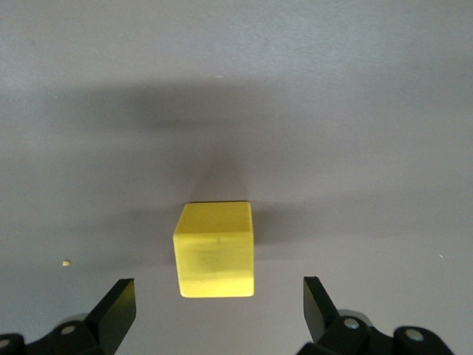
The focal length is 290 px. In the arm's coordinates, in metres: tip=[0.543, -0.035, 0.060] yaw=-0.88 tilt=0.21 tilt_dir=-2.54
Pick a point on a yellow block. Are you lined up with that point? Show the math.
Yellow block: pixel (214, 242)
Where the gripper would land: (221, 266)
Gap right in the picture: about -0.004 m
Gap up in the picture: about 0.017 m
Picture right, in the arm's axes = (cos(yaw), sin(yaw)) = (cos(-0.88), sin(-0.88)) = (0.637, -0.771)
Picture up, in the arm's axes = (-sin(yaw), cos(yaw)) = (0.771, 0.637)
Move = gap right * picture right + gap up * picture up = -0.004 * (0.637, -0.771) + 0.017 * (0.771, 0.637) = (0.011, 0.014) m
New position = tip + move = (0.543, -0.035) + (0.011, 0.014) = (0.554, -0.021) m
Distance to move = sqrt(0.011^2 + 0.014^2) = 0.018 m
Lined up (within 0.02 m)? 0.018 < 0.02, so yes
